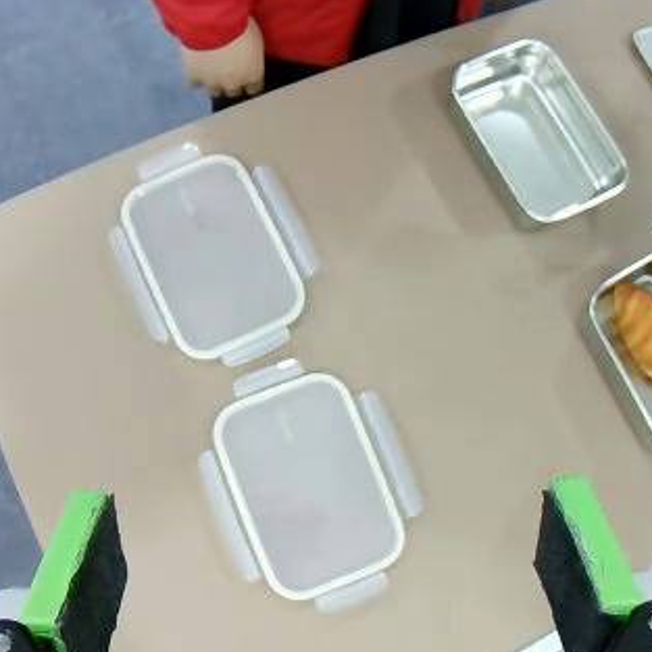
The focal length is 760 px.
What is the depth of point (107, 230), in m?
0.712
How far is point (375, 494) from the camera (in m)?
0.666
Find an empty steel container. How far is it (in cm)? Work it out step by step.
Position in the image: (542, 128)
Endpoints: (488, 52), (586, 210)
Apparent span = √((586 - 488)² + (210 - 52)²) = 186 px
Physical span ≈ 19.1 cm
Distance from the camera = focal length × physical span / apparent span = 760 × 19.1 / 186 = 78.0 cm
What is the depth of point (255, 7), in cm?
75.2
